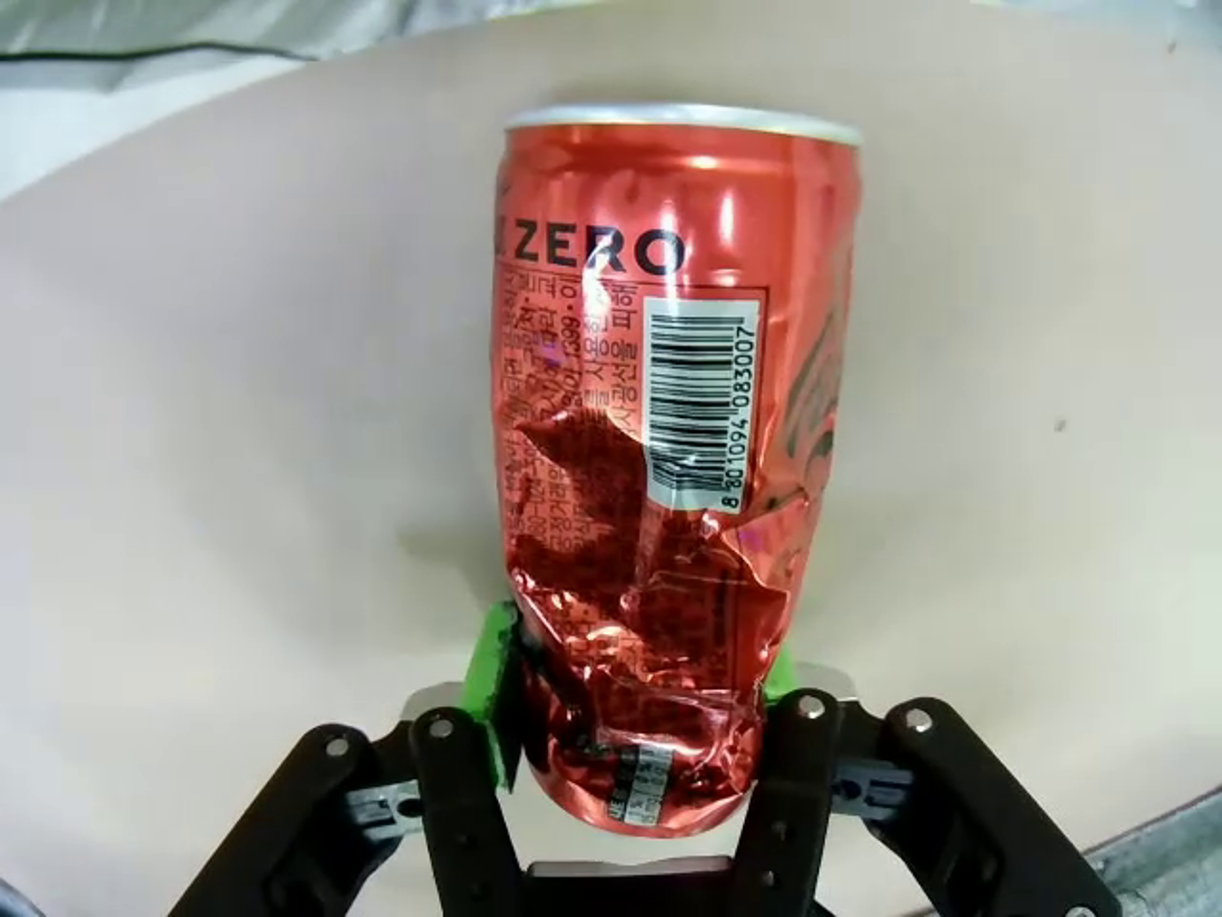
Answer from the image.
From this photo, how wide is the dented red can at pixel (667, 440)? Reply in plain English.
Close to 4.9 centimeters.
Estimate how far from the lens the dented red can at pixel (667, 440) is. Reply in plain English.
About 9.1 centimeters from the camera.
